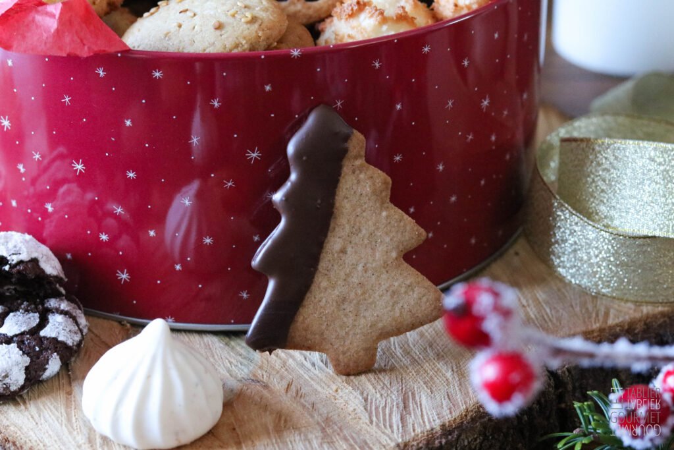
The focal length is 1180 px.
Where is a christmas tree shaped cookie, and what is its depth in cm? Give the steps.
Position in the image: (339, 253)
Edge pixels: (325, 106), (347, 373)
Span in the image = √((347 − 325)² + (373 − 106)²) = 268 px
Real span ≈ 8.8 cm
Distance from the camera = focal length × real span ÷ span in the image = 1180 × 8.8 ÷ 268 = 38.7 cm
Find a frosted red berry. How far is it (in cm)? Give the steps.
Position in the image: (504, 381)
Edge pixels: (471, 366), (535, 394)
Span in the image = √((535 − 471)² + (394 − 366)²) = 70 px
Real span ≈ 1.5 cm
Distance from the camera = focal length × real span ÷ span in the image = 1180 × 1.5 ÷ 70 = 25.3 cm
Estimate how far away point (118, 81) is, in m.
0.38
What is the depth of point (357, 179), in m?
0.38
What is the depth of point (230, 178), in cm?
39.1
